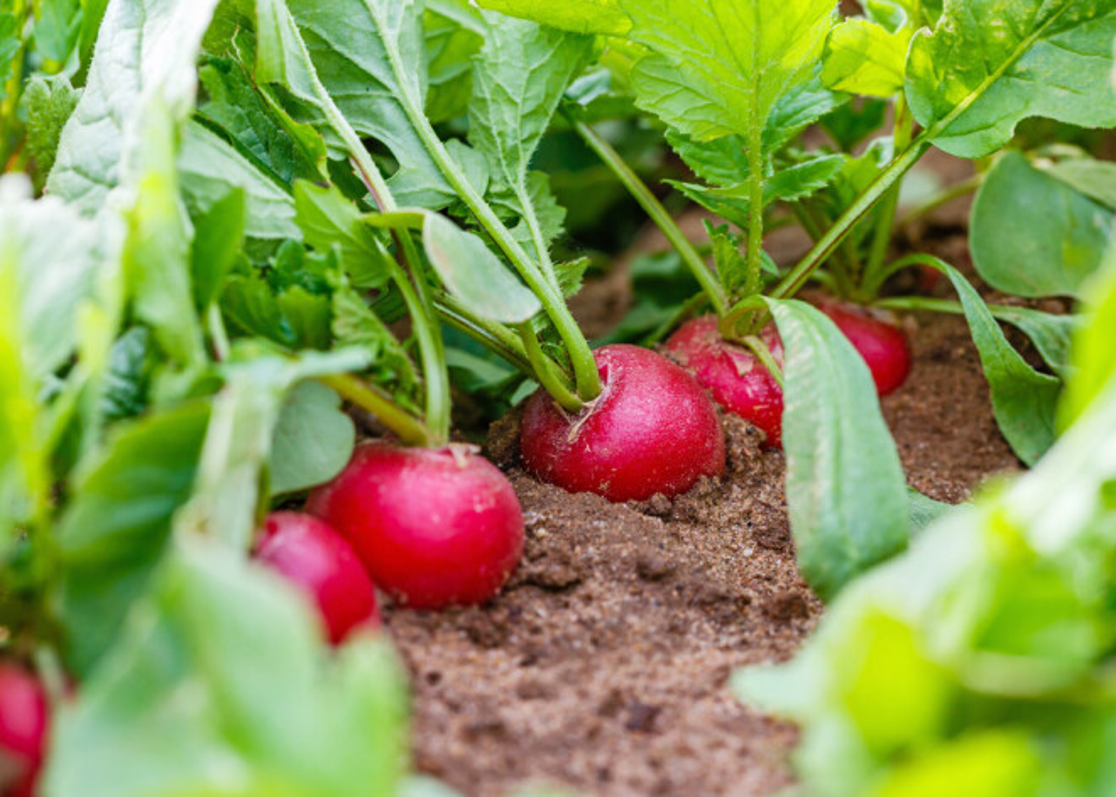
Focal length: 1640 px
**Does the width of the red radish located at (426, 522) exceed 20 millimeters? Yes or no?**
Yes

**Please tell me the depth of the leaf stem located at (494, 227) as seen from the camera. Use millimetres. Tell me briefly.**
Around 281 millimeters.

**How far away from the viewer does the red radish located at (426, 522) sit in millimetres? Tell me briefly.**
243 millimeters from the camera.

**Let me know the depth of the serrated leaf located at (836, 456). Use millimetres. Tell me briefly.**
Close to 235 millimeters.

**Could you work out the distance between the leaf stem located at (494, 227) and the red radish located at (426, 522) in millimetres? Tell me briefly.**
Somewhere around 61 millimeters.

